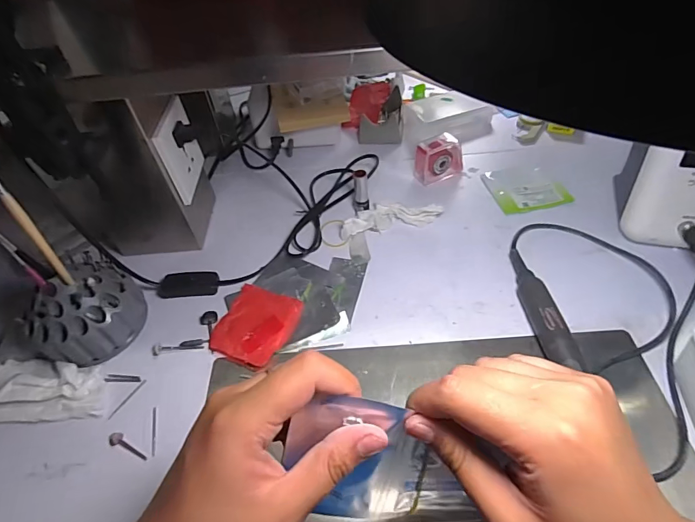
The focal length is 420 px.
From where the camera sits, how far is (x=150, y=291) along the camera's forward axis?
475 millimetres

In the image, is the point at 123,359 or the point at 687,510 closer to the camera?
the point at 687,510

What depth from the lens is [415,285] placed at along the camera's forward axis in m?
0.453

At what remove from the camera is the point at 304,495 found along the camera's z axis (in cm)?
20.7

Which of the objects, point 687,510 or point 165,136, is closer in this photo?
point 687,510

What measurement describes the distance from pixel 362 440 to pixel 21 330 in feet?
1.174

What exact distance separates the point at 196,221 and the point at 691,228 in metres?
0.526

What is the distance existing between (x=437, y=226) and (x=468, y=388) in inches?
12.75

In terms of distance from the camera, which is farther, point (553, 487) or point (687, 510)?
point (687, 510)

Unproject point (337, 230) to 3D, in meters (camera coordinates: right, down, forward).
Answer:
(-0.012, -0.037, 0.515)

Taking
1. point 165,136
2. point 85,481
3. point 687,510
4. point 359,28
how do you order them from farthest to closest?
point 359,28 → point 165,136 → point 85,481 → point 687,510

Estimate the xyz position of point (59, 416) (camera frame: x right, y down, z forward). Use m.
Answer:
(-0.261, 0.141, 0.381)

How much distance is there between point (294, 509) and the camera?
205 mm

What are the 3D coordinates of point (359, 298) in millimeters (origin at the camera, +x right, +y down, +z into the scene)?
(13, 40, 446)

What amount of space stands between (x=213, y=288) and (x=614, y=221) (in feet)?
1.514

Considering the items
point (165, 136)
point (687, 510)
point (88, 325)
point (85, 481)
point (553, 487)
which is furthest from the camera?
point (165, 136)

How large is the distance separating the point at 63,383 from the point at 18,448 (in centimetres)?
6.0

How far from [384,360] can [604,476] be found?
0.231m

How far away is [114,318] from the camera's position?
1.317ft

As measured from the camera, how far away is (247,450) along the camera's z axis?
20.0 cm

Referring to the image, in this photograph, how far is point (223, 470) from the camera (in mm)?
198

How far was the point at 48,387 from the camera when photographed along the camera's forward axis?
0.393 metres

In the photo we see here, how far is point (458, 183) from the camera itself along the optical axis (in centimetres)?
55.2
